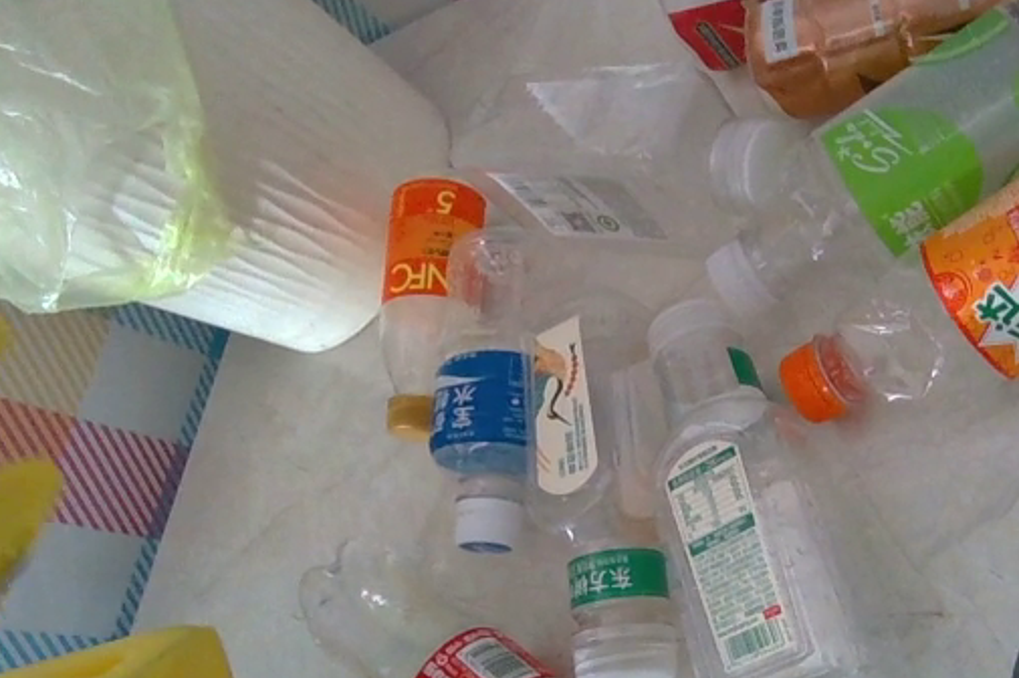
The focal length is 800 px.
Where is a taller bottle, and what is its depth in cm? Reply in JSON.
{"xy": [935, 140], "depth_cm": 26.8}
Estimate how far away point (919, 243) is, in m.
0.27
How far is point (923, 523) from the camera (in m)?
0.28
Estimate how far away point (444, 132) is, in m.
0.57
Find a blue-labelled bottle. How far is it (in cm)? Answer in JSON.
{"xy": [483, 380], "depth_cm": 37.2}
